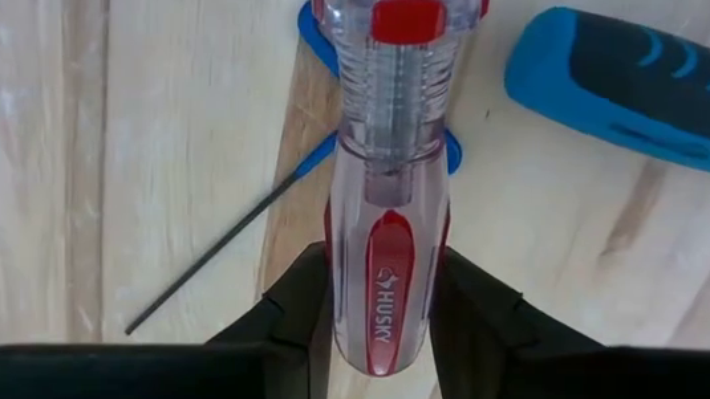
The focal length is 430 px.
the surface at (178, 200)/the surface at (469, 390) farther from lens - The surface at (178, 200)
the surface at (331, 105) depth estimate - 6 in
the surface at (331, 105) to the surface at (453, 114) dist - 2 in
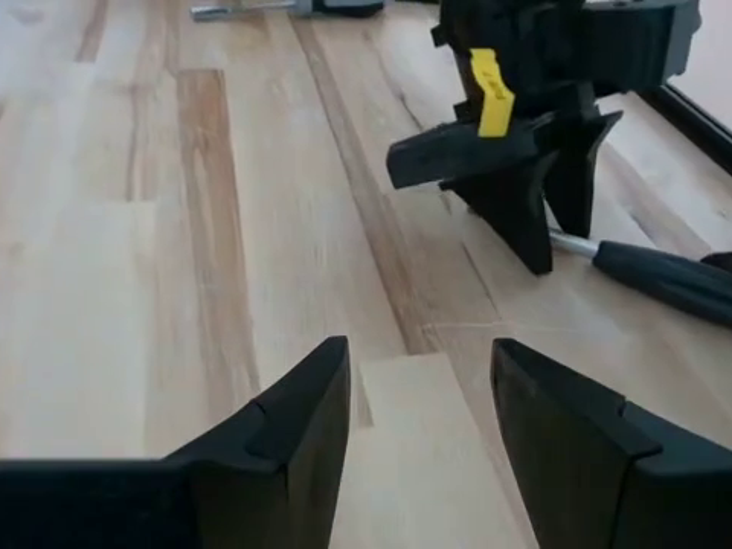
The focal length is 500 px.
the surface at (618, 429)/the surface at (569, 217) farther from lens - The surface at (569, 217)
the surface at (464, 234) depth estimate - 12 in
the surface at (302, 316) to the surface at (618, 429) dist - 7 in
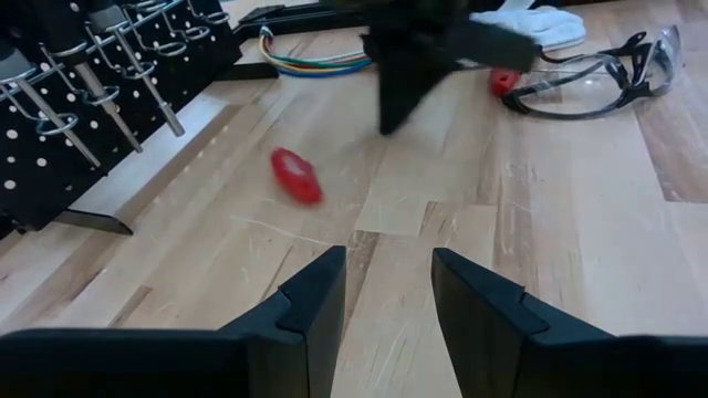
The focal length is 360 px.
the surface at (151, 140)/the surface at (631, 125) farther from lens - The surface at (151, 140)
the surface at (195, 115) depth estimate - 16 in
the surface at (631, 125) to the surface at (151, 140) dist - 18 in
